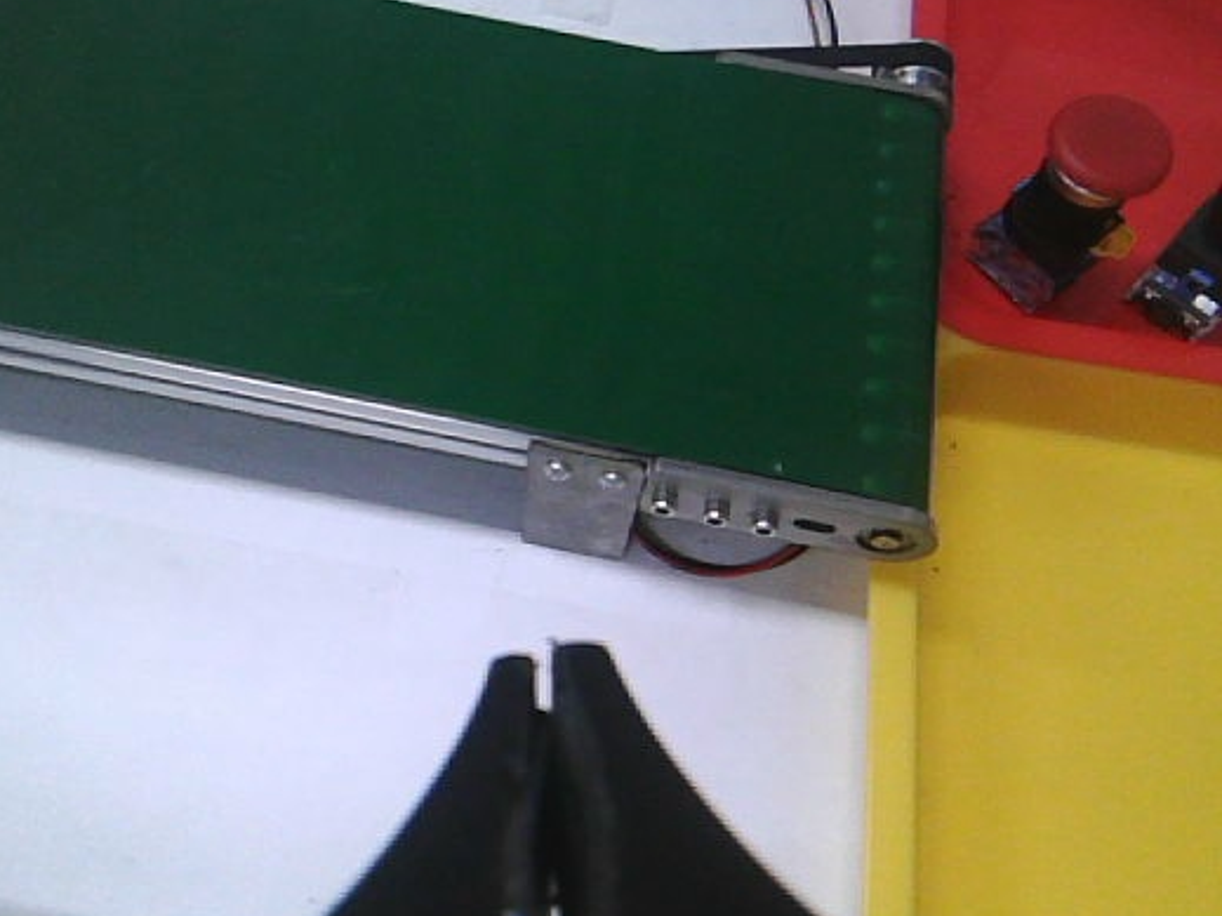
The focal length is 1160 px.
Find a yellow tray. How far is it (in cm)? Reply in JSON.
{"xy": [1103, 717], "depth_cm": 36.0}
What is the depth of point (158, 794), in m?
0.34
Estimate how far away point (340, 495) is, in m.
0.38
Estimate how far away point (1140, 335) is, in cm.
39.1
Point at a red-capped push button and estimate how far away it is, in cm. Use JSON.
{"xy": [1107, 144], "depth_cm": 36.2}
